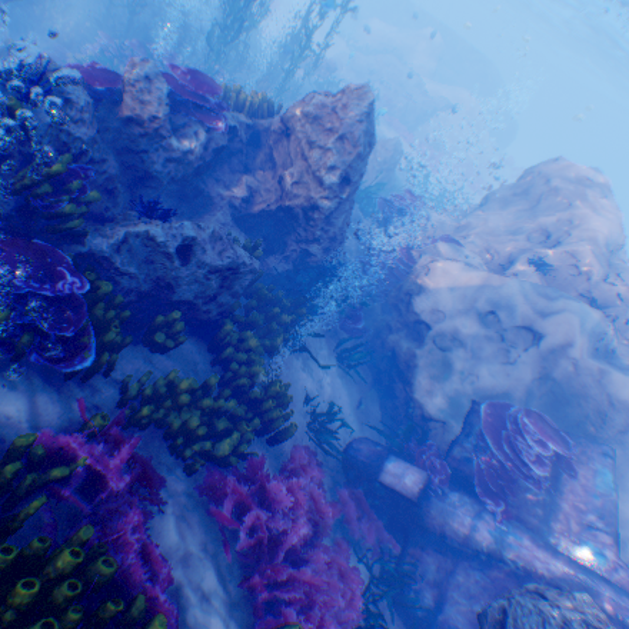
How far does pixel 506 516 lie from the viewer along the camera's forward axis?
8.75 m

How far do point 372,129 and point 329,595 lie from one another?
8393mm

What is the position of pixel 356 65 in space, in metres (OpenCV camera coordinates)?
(2.96, -17.88, 31.34)

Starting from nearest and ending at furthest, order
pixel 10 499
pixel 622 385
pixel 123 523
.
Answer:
pixel 10 499 → pixel 123 523 → pixel 622 385

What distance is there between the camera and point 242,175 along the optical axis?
9605 mm

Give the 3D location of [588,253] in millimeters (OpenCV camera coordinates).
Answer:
(7348, -1736, 13032)

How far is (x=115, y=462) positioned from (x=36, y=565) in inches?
48.3

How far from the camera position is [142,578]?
4281 millimetres

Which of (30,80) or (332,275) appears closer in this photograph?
(30,80)

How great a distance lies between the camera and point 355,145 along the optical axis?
9039 mm

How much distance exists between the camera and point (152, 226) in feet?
19.9

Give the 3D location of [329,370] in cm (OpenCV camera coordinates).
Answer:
(30, 126, 1098)

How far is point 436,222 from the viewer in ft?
51.9

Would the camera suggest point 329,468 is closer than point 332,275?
Yes

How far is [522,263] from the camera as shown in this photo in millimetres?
13082

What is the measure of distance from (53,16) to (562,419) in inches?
735

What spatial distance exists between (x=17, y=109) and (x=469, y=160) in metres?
34.2

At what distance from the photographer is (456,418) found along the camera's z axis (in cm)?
1033

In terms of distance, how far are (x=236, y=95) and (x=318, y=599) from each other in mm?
9406

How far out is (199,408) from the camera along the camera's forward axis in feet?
20.0

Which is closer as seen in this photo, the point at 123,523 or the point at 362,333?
the point at 123,523

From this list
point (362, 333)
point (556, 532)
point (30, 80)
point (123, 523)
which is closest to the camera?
point (123, 523)

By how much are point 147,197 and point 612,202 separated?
45.5 ft
